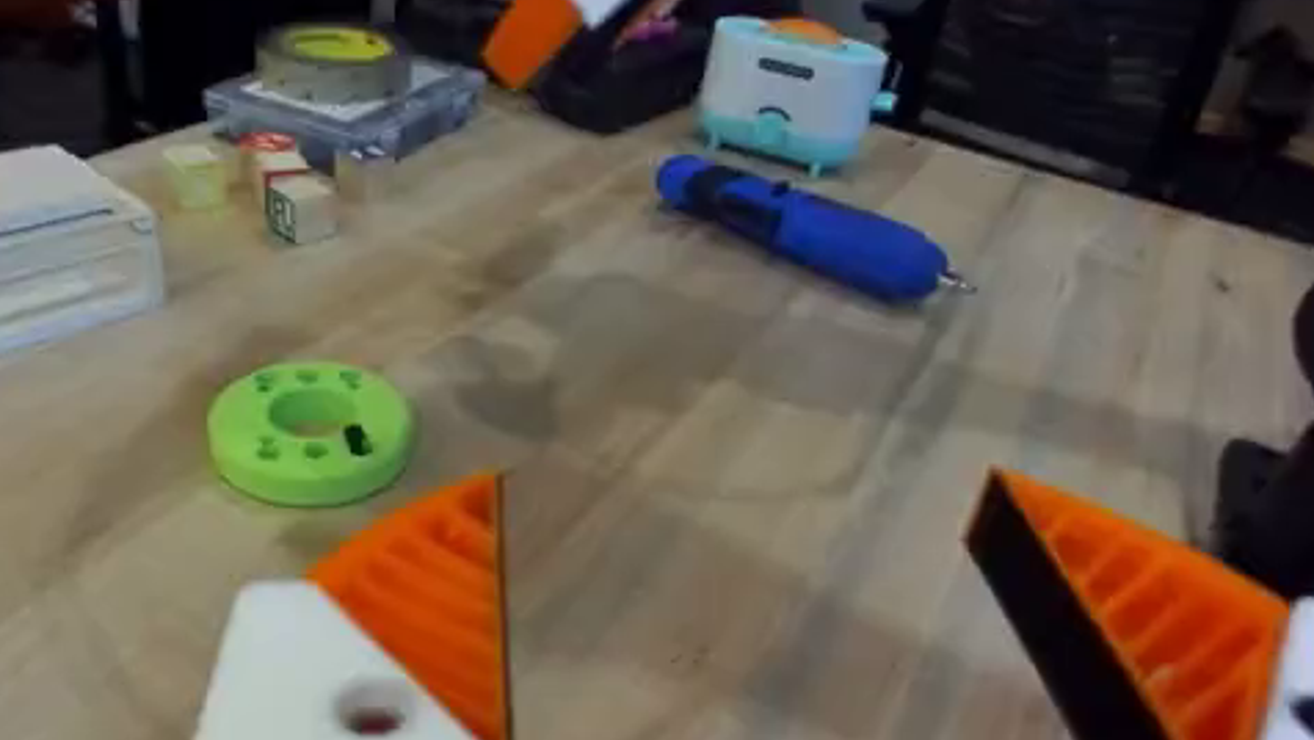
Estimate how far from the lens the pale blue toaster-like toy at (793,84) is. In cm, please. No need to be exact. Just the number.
77
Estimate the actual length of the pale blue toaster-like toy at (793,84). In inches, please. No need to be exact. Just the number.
5
